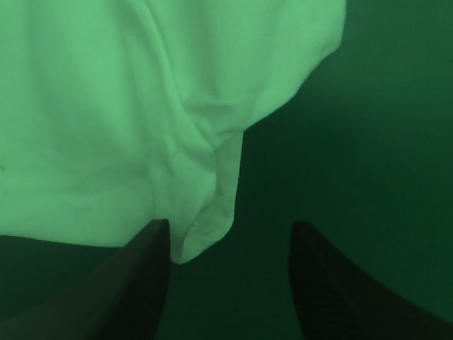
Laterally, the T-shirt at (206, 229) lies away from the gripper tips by 1.0 cm to the left.
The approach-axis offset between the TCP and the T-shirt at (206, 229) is 2.9 cm.
